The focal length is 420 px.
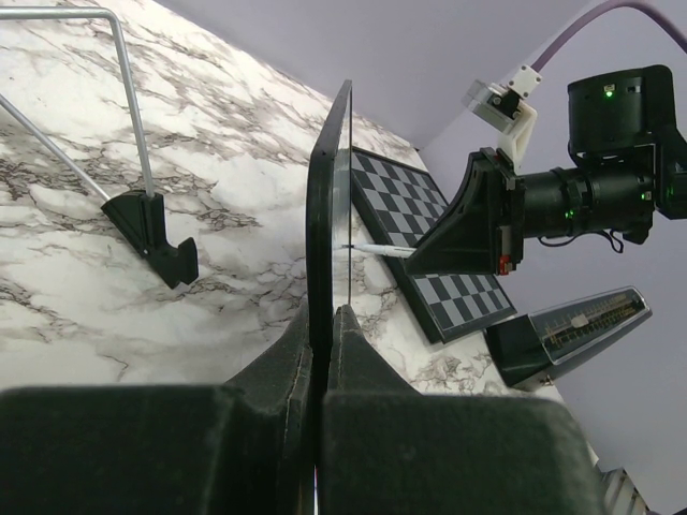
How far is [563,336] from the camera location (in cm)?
56.5

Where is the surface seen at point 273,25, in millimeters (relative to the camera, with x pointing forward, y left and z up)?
(601, 106, 342)

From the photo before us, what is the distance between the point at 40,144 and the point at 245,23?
0.40 meters

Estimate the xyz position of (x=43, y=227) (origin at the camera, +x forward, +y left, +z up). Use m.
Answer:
(0.253, 0.184, 0.021)

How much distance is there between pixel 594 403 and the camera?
0.74 meters

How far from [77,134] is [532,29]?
82.4cm

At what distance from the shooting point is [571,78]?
791 mm

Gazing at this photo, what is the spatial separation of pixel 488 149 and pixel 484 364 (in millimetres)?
323

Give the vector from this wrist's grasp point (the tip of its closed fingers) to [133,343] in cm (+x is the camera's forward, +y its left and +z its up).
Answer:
(10.4, 12.3, -3.1)

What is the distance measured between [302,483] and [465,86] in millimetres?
927

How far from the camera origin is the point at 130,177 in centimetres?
32.3

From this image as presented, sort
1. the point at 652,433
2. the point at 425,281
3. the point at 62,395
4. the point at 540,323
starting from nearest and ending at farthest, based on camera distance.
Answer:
1. the point at 62,395
2. the point at 425,281
3. the point at 540,323
4. the point at 652,433

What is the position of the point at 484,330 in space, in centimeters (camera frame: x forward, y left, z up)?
(64.1, -21.1, -10.5)

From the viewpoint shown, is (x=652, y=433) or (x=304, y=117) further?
(x=652, y=433)

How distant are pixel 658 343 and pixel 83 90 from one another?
2.788 feet

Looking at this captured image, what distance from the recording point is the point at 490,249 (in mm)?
369

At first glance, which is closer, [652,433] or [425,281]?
[425,281]

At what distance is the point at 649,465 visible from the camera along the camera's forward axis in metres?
0.68

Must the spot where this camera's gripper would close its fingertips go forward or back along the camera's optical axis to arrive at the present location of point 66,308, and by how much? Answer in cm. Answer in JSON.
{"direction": "forward", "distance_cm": 8.8}

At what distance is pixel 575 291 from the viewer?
765 mm

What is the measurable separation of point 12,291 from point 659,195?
0.45m

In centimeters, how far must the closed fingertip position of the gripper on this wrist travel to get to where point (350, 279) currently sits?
31.0

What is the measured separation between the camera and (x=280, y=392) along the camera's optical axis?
0.246 feet

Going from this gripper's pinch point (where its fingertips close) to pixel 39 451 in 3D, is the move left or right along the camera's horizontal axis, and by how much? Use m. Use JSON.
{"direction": "left", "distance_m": 0.016}

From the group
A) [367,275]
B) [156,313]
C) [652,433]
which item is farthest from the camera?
[652,433]

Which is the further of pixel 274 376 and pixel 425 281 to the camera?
pixel 425 281

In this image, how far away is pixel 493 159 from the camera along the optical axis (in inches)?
13.81
